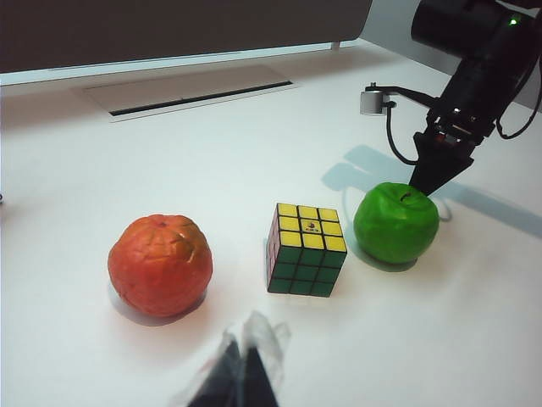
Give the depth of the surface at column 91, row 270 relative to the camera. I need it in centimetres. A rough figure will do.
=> ~32 cm
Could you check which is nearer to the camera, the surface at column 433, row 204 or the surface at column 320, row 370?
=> The surface at column 320, row 370
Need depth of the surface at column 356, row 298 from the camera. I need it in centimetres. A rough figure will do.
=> ~35 cm
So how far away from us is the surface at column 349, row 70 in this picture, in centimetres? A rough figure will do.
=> ~90 cm
